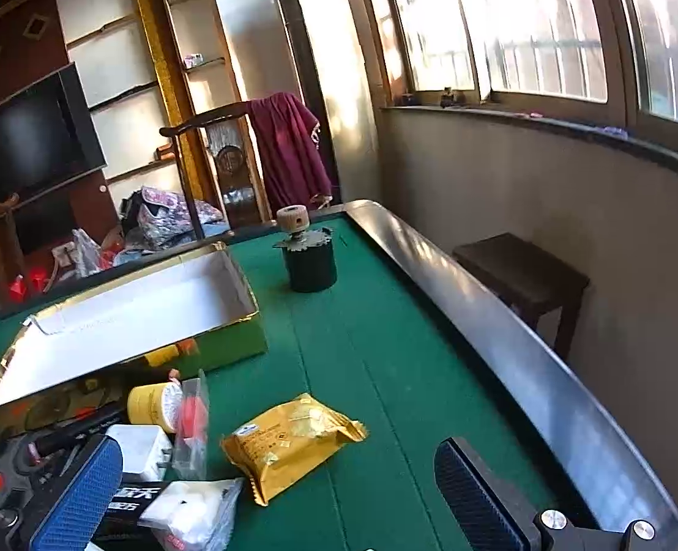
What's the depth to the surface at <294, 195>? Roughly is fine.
roughly 119cm
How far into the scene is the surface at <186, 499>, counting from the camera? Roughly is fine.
roughly 17cm
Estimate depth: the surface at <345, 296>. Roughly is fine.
roughly 41cm
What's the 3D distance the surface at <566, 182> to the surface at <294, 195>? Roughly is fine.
roughly 84cm
